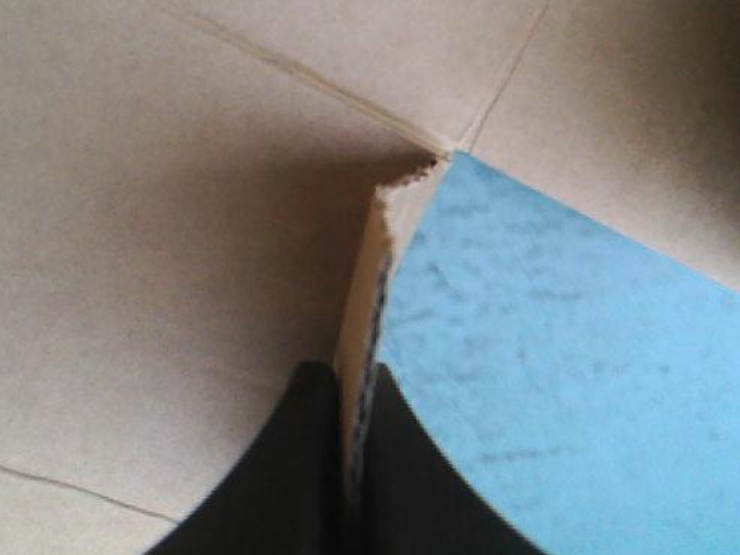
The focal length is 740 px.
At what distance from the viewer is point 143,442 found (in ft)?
0.588

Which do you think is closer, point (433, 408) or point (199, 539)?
point (199, 539)

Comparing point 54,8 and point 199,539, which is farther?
point 54,8

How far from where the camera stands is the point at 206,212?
0.158 metres

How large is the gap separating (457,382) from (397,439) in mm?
100

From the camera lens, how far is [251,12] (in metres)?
0.147

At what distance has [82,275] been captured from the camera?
0.512 feet

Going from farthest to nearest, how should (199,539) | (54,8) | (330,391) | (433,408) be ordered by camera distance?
(433,408) → (54,8) → (330,391) → (199,539)

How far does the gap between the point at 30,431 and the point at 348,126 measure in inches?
3.95

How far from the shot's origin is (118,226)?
154 mm

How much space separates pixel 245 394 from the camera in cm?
17.9

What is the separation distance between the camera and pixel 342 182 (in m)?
0.163

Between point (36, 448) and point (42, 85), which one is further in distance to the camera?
point (36, 448)

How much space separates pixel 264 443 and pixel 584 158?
0.382 feet

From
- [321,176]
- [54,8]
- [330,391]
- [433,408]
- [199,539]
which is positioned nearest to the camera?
[199,539]

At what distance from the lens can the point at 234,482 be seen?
84mm

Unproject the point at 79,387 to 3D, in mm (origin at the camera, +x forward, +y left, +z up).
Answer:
(168, 66, -25)

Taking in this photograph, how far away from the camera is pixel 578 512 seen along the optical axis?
0.743ft

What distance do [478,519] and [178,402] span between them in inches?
4.49

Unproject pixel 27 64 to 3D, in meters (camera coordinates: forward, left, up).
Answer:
(0.136, 0.065, 0.041)

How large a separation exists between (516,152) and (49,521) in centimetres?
14.1

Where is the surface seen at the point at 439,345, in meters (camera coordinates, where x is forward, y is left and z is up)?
(0.187, -0.017, -0.017)
